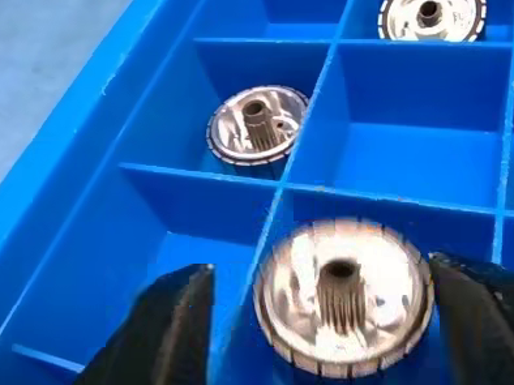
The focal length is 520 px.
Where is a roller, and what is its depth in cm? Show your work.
Pixel: (342, 295)
Edges: (255, 298), (432, 298)
Apparent size = 432 - 255 = 177 px
True size ~ 4.0 cm
Distance = focal length * true size / apparent size = 520 * 4.0 / 177 = 11.8 cm
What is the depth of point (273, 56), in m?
0.18
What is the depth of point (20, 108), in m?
0.30
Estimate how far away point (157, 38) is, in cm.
16.8
